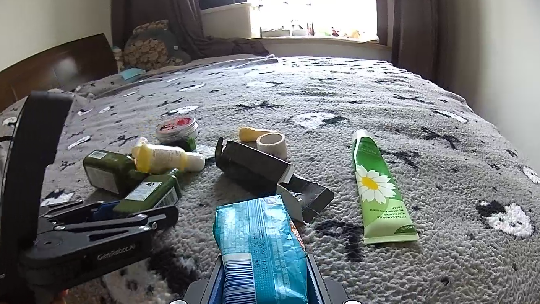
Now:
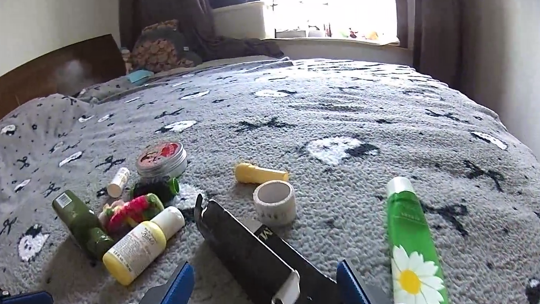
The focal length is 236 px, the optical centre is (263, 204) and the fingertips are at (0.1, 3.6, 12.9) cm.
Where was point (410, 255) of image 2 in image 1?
[369, 171]
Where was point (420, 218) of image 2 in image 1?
[377, 153]
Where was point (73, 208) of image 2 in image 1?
[112, 157]
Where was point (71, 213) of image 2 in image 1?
[111, 159]
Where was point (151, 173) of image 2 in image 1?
[169, 138]
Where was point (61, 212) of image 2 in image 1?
[99, 162]
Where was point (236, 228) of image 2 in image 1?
[249, 152]
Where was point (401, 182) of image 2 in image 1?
[362, 132]
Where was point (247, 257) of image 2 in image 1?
[259, 164]
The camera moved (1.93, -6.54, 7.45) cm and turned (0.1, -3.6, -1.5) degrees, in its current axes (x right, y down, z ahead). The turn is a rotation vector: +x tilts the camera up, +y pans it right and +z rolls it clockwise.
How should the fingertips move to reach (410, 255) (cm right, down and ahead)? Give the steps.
Same point in image 1: (369, 171)
Lens distortion: too large to triangulate
Depth by eye ≈ 13.6 cm
Right of the camera ≈ 10.1 cm
Down from the camera ≈ 3.5 cm
Offset = (right, down, depth) − fingertips = (10.1, 3.5, 13.6) − (0.1, 3.6, 12.9) = (10.0, -0.1, 0.7) cm
Between the fingers? no
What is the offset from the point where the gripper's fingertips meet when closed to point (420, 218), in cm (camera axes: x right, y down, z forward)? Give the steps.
Same point in image 1: (377, 153)
Lens distortion: too large to triangulate
Depth by eye ≈ 15.8 cm
Right of the camera ≈ 12.6 cm
Down from the camera ≈ 1.1 cm
Offset = (right, down, depth) − fingertips = (12.6, 1.1, 15.8) − (0.1, 3.6, 12.9) = (12.5, -2.5, 2.9) cm
Between the fingers? no
